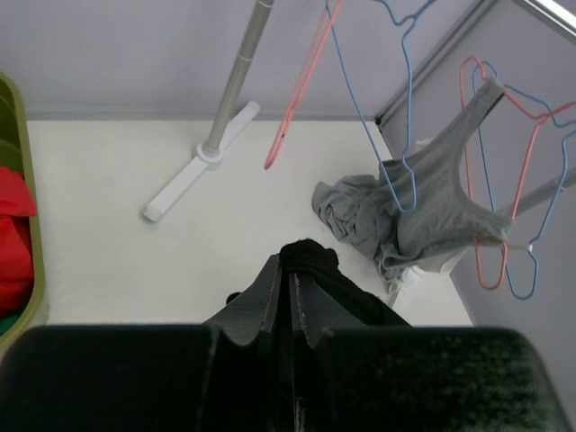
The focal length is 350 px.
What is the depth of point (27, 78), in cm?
57.3
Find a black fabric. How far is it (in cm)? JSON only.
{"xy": [304, 256], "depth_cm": 13.6}
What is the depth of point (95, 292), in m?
0.531
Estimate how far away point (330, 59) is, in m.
0.762
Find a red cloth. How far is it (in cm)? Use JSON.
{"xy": [16, 202], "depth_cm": 36.7}
